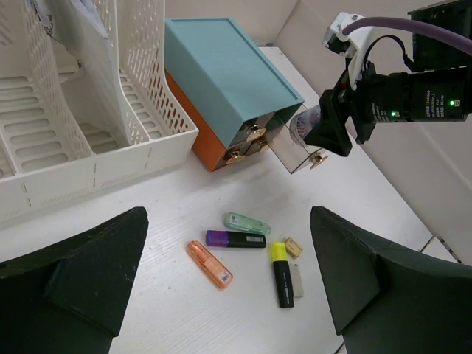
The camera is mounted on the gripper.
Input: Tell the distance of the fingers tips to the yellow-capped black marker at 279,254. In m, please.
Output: 0.362 m.
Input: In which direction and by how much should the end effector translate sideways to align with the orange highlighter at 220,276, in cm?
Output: Left: 2.0 cm.
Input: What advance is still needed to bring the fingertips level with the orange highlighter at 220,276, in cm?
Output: 7.8 cm.
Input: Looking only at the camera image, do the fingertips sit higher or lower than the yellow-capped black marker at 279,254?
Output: Higher.
